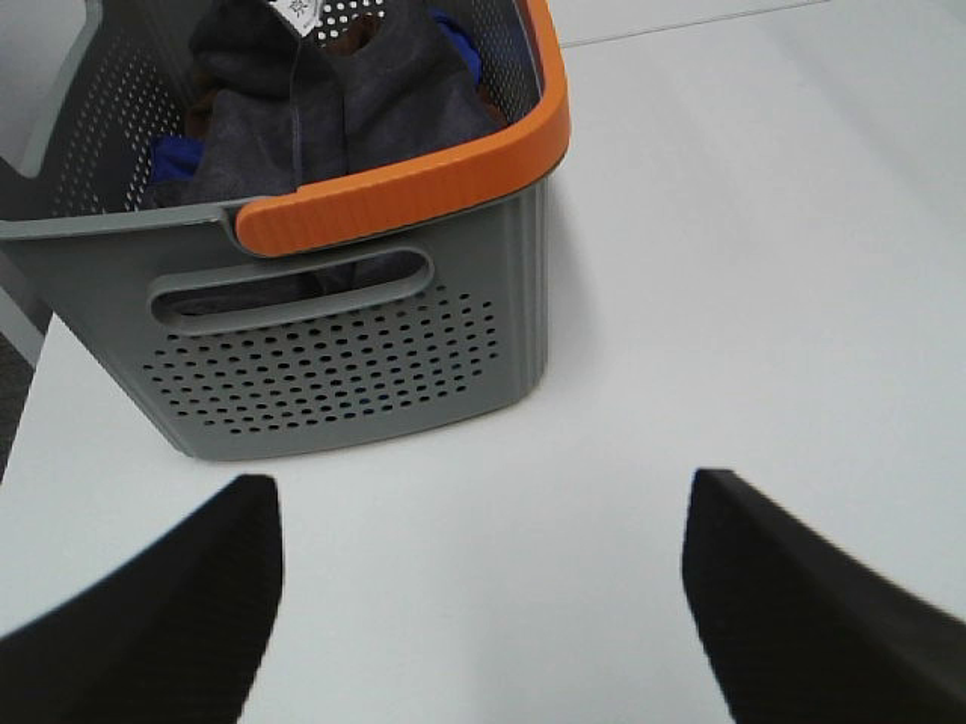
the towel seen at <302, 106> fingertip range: 0.432 meters
